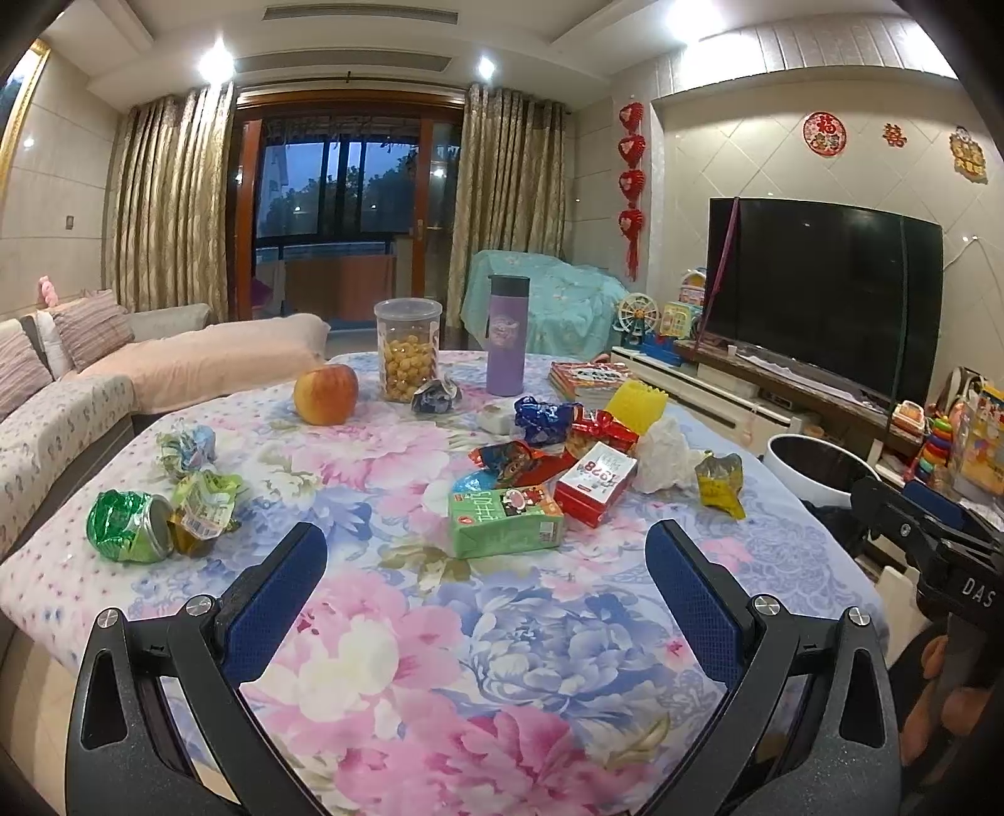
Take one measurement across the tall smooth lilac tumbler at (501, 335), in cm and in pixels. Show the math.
Physical span ≈ 6.3 cm
Edge pixels: (487, 335), (526, 337)
Apparent span = sqrt((526 - 487)^2 + (337 - 335)^2) = 39 px
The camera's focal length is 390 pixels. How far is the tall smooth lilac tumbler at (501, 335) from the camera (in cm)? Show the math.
Distance from the camera = focal length * physical span / apparent span = 390 * 6.3 / 39 = 63.0 cm
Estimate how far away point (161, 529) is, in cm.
22.0
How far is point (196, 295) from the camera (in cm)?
198.7
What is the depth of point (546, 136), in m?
2.487
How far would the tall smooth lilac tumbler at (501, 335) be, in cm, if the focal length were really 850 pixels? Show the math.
Distance from the camera = focal length * physical span / apparent span = 850 * 6.3 / 39 = 137.3 cm
